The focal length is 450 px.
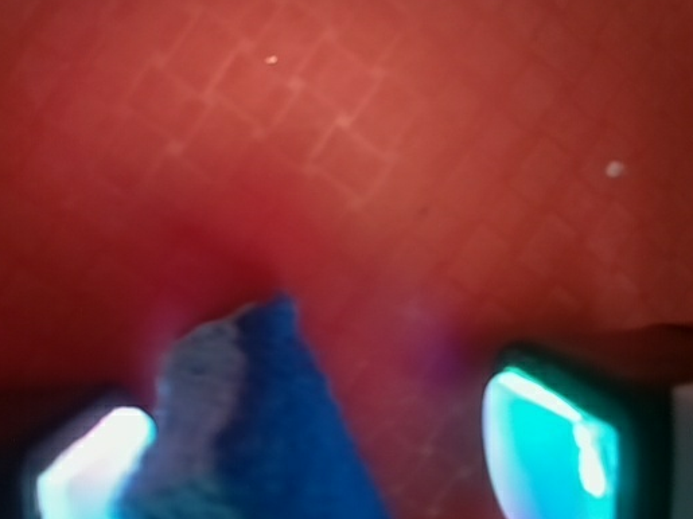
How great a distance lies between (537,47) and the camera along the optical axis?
66mm

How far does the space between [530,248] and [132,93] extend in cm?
6.2

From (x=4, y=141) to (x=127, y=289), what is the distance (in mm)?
24

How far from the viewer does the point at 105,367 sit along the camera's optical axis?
5.9 centimetres

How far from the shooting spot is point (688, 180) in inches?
2.99

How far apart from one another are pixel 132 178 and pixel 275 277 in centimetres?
2.3

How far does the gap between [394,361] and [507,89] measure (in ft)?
0.145

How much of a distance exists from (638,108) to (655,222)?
0.78 inches

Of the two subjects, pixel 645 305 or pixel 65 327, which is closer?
pixel 65 327

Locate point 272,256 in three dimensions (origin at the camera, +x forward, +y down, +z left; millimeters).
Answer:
(62, 0, 10)

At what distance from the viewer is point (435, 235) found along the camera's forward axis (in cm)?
6.7

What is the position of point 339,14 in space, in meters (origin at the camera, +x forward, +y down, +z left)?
(0.058, -0.033, 0.001)

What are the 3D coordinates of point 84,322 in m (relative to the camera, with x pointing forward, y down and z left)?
(0.057, 0.008, 0.035)

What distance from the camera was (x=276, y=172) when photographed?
60 millimetres

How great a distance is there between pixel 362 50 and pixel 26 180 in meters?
0.047

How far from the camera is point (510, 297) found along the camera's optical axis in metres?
0.071

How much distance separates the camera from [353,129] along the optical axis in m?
0.061

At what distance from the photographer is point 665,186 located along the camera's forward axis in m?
0.075

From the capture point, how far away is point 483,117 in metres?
0.065
